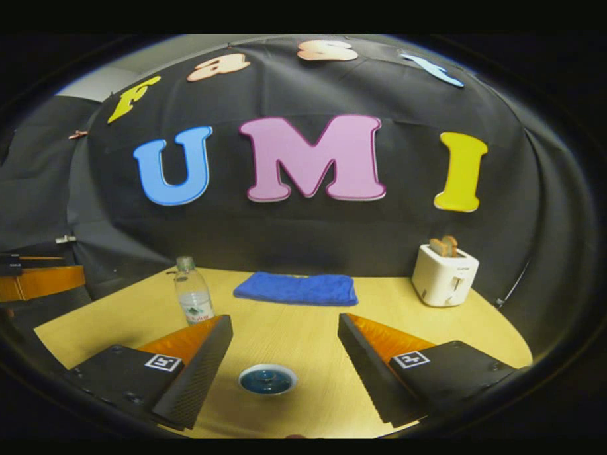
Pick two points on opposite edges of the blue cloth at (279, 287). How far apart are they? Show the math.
Real size: about 34.4 cm
Edge pixels: (238, 286), (354, 291)
Size in the image = sqrt((354 - 238)^2 + (291 - 286)^2) = 116 px
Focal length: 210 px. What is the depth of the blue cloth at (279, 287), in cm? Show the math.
Distance from the camera = focal length * real size / size in the image = 210 * 34.4 / 116 = 62.3 cm
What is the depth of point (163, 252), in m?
0.816
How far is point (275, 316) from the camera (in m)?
0.500
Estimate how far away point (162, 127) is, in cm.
60.8
